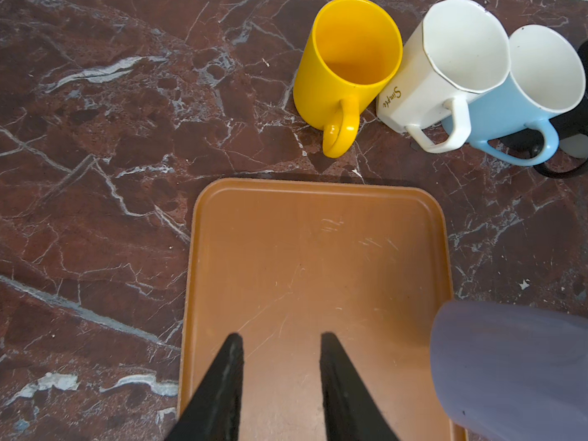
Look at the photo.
(1) Suppose the matte black mug @ x=587, y=120 gets flicked horizontally so it leaves the picture as soon as possible. Does it go right or left?
Solution: Right.
(2) With col = int(2 * x / width), which index would the matte black mug @ x=587, y=120 get, column 0 or column 1?
Solution: Column 1.
(3) To close up the packing gap between the gripper and the yellow mug @ x=351, y=60, which direction should the yellow mug @ x=351, y=60 be pushed, as seen from the camera, left or right?
Solution: Left.
